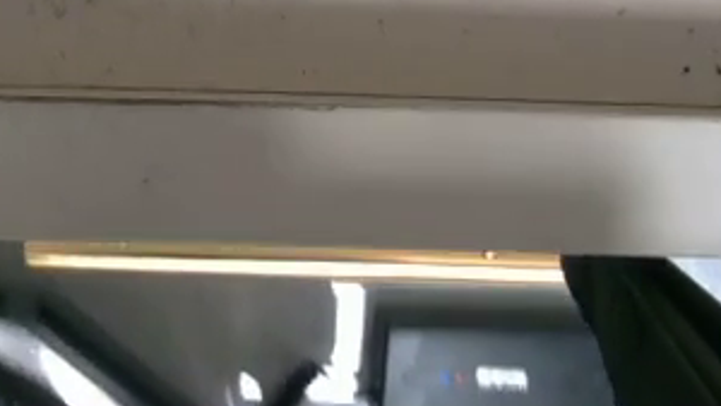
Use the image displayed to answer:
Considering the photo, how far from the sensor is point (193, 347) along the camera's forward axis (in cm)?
67.2

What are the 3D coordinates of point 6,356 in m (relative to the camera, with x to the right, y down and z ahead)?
(-0.200, 0.087, 0.411)

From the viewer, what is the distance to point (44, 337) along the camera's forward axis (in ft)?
1.392

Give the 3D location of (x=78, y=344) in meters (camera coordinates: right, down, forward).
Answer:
(-0.166, 0.083, 0.436)

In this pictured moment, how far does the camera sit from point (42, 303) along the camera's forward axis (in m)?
0.439

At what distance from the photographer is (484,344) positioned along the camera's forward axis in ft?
2.241

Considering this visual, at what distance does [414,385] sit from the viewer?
2.235 ft

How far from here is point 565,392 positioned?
699 mm

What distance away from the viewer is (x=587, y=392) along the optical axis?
0.699 metres

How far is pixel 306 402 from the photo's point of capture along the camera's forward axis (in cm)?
70.4

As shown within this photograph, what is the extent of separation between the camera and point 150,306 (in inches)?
25.77
